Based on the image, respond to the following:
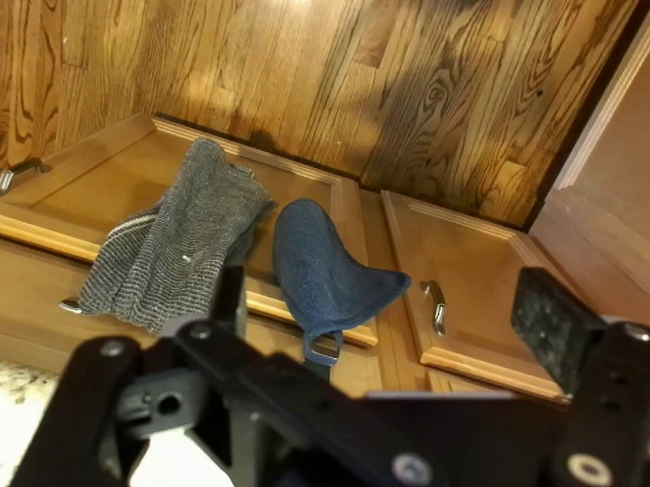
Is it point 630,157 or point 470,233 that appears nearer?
point 630,157

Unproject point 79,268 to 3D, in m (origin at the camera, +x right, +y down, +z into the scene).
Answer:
(-0.245, 0.025, 0.480)

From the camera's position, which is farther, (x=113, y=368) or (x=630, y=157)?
(x=630, y=157)

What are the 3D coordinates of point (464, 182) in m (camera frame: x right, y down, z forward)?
(0.329, -0.145, 1.213)

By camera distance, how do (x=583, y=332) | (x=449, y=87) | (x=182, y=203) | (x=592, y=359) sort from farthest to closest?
(x=449, y=87), (x=182, y=203), (x=583, y=332), (x=592, y=359)

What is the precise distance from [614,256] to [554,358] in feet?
2.570

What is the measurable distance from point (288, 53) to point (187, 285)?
83.1cm

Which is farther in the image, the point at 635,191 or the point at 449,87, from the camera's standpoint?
the point at 449,87

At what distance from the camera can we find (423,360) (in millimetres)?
552

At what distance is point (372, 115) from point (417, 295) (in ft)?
2.016

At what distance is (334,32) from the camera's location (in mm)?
1099

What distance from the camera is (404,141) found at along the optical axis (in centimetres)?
118.3

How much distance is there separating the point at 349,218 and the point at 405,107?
430 millimetres

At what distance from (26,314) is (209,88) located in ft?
2.831

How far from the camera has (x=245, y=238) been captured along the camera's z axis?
1.938ft

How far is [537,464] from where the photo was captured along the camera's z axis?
0.082 meters

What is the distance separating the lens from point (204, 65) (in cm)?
112.9

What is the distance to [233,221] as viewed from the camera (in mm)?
540

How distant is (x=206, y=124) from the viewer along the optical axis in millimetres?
1184

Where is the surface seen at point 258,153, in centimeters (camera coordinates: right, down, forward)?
(-14.0, -18.8, 103.2)

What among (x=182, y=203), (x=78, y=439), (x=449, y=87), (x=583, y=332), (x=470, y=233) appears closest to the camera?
(x=78, y=439)

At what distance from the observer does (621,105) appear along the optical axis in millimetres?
932

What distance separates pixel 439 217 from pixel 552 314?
0.938 metres
